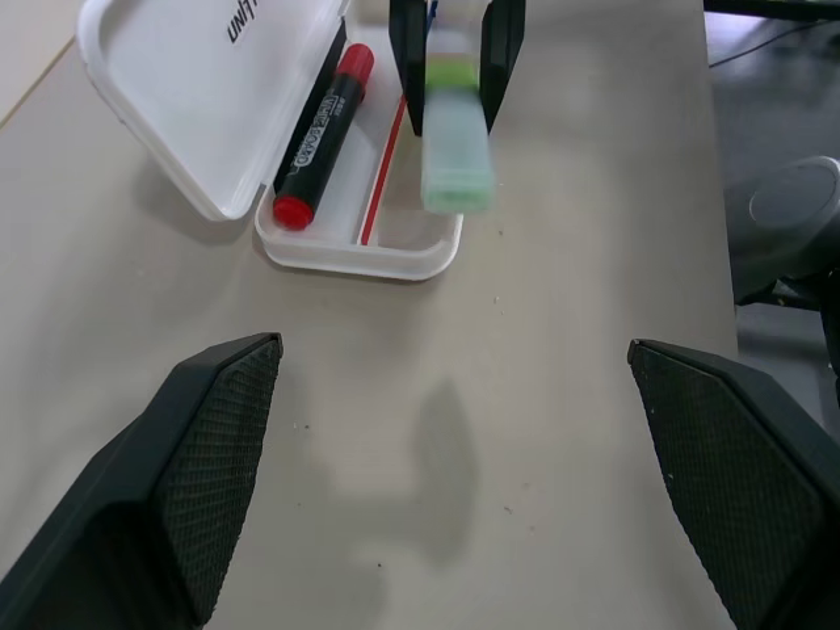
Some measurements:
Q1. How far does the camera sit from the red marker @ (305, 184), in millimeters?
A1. Looks like 223 millimeters.

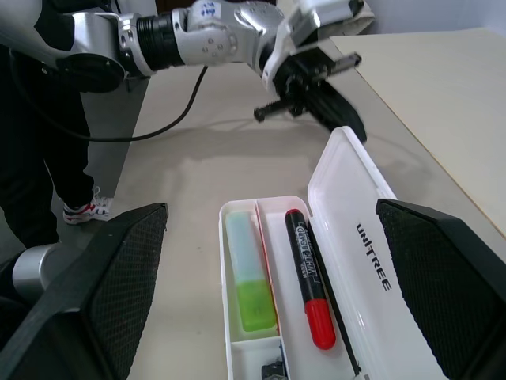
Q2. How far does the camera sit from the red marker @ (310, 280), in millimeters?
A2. Looks like 252 millimeters.

